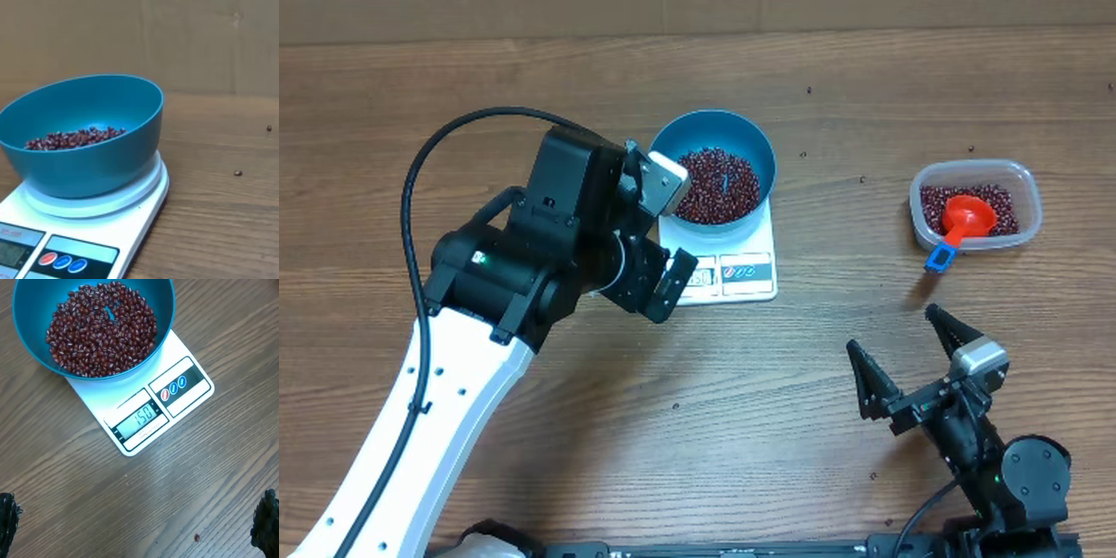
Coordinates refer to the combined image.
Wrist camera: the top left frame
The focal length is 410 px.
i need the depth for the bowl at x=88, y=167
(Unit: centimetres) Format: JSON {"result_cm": 34.1}
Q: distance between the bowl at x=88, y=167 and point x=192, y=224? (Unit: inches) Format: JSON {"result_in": 4.6}
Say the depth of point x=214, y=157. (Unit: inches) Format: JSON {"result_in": 19.1}
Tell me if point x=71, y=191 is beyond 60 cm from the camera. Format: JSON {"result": false}
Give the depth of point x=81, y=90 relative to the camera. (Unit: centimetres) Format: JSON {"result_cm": 47.3}
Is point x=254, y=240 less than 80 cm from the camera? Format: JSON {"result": true}
